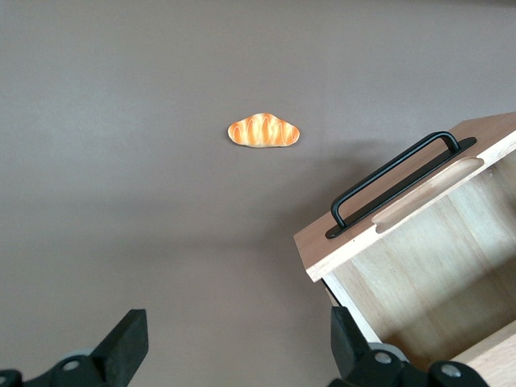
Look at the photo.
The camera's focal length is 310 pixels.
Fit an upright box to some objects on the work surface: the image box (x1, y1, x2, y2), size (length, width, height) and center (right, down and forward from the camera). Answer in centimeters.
- orange bread: [228, 113, 300, 148]; [13.4, 6.1, 2.3]; [1.1, -12.1, 60.4] cm

